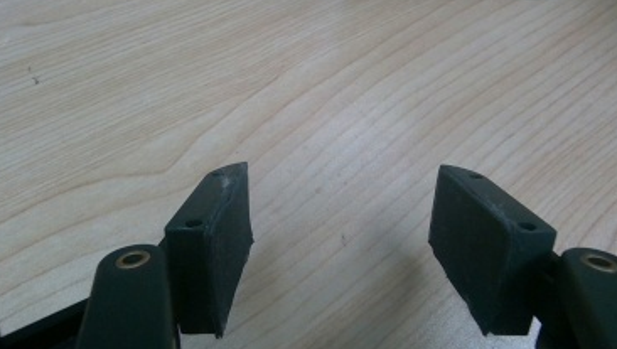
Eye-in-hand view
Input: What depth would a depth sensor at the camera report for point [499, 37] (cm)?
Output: Approx. 16.5 centimeters.
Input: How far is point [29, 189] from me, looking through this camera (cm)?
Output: Approx. 12.7 centimeters.
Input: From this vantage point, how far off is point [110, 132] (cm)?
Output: Approx. 13.9 centimeters.
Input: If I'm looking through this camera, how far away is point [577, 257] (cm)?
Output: Approx. 6.5 centimeters.
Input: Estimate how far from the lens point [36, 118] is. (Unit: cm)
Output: Approx. 14.2 centimeters.
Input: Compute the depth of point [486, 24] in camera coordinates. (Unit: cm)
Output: Approx. 17.0 centimeters.
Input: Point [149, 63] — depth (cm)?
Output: Approx. 15.7 centimeters.
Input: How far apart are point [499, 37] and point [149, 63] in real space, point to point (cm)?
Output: Approx. 15.6 centimeters.
